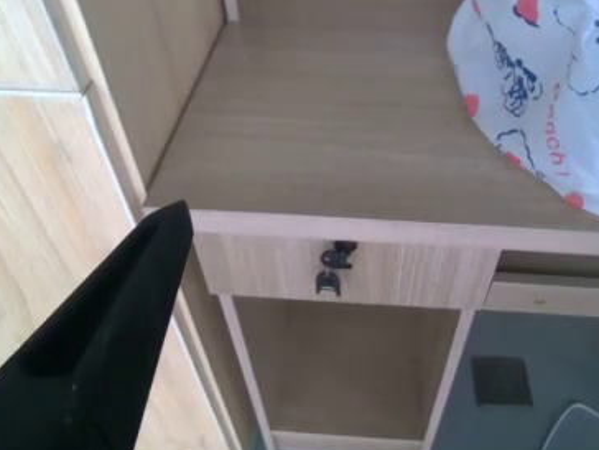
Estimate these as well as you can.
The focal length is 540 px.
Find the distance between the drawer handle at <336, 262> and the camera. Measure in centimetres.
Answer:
48.8cm
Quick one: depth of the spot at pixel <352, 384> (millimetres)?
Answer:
929mm
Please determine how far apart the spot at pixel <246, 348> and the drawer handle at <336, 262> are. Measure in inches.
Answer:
9.8in
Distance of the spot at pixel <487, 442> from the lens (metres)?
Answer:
0.947m
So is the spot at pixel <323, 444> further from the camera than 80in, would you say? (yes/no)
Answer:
no
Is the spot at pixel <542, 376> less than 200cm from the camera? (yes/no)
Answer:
yes
